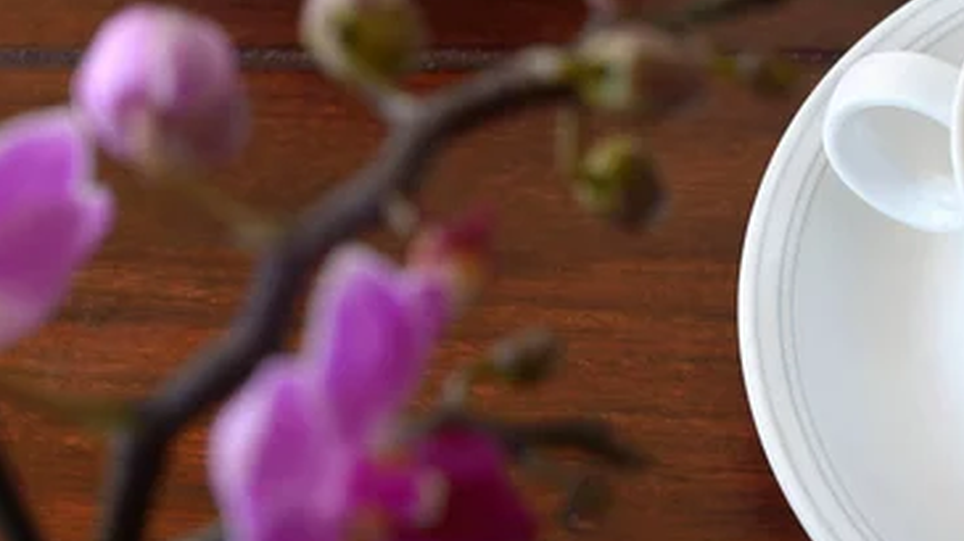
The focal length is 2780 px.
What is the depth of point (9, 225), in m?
0.253
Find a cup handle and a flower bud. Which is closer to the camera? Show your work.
Cup handle: at (899, 138), depth ≈ 42.3 cm
Flower bud: at (162, 91), depth ≈ 25.0 cm
Depths: 25.0 < 42.3
Answer: flower bud
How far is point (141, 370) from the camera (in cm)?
45.2
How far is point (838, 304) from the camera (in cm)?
44.1
